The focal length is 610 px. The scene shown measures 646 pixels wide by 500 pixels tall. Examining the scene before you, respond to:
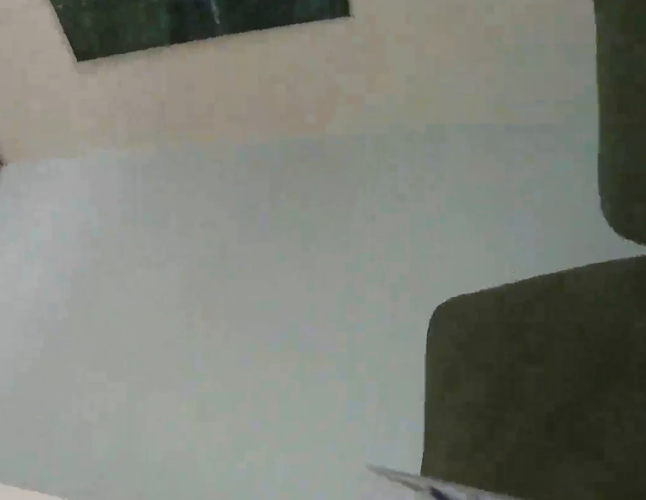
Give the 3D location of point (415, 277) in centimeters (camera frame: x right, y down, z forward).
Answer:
(20.4, 5.7, 136.8)

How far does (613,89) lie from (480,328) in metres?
0.308

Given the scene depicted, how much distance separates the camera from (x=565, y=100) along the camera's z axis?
163.3 cm

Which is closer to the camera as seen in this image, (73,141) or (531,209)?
(531,209)

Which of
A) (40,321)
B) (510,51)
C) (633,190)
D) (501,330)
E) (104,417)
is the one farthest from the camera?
(510,51)

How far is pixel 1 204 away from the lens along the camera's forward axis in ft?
6.045

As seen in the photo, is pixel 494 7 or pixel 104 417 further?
pixel 494 7

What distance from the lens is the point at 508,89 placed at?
5.394 feet

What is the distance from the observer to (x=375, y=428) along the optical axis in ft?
3.611

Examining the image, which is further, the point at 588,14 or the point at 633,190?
the point at 588,14

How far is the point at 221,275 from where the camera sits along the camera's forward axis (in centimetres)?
144.4

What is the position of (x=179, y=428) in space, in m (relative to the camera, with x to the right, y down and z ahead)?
(-0.261, 0.347, 1.132)

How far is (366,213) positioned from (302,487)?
0.730 m

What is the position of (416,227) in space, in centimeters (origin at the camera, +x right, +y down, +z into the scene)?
(22.1, -5.2, 148.0)

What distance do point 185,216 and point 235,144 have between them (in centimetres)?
34.2

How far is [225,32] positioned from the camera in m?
1.638

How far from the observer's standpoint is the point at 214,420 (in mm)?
1143

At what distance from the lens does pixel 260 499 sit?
101.2 centimetres

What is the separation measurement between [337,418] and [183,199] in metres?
0.843

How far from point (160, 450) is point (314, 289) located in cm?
49.6

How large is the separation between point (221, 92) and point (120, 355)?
0.852 m

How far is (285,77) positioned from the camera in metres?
1.713

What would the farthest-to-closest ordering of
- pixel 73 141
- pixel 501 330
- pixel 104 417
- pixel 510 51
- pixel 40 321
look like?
pixel 73 141 → pixel 510 51 → pixel 40 321 → pixel 104 417 → pixel 501 330
